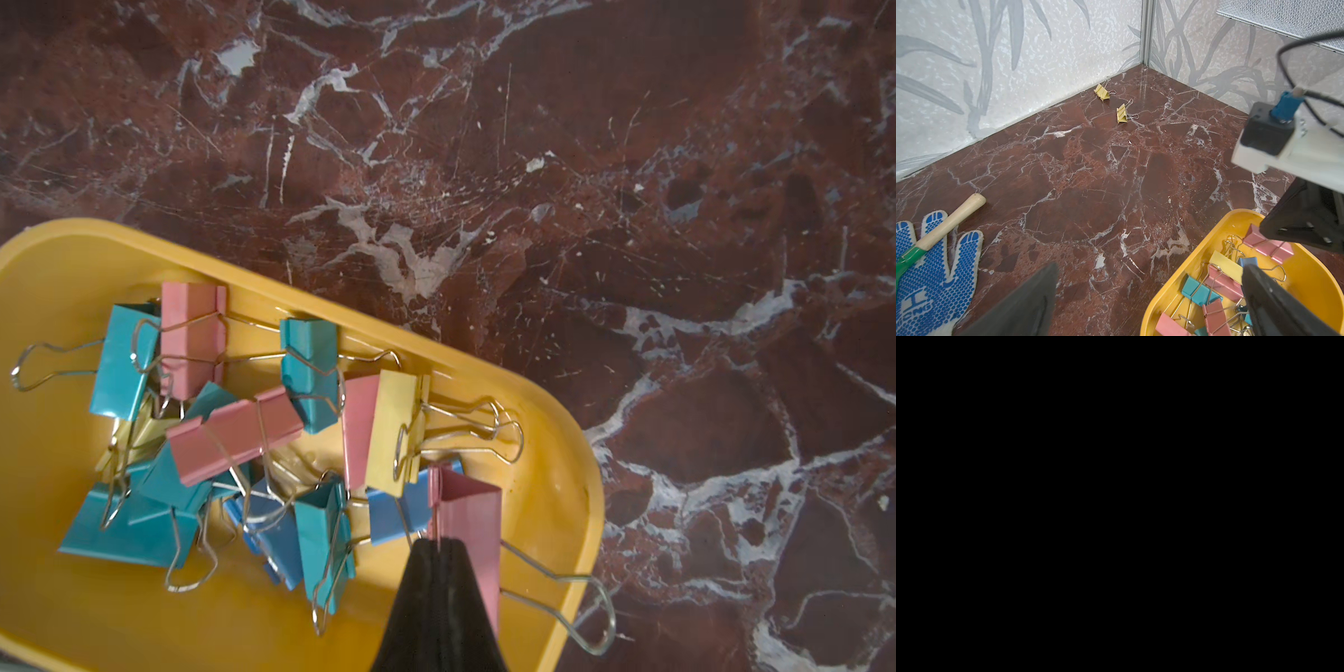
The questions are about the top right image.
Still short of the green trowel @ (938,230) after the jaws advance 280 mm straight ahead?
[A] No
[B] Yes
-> A
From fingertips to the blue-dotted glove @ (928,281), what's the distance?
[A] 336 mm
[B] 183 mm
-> A
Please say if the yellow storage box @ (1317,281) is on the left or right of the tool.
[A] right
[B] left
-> A
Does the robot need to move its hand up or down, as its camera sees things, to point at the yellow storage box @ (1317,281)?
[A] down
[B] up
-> A
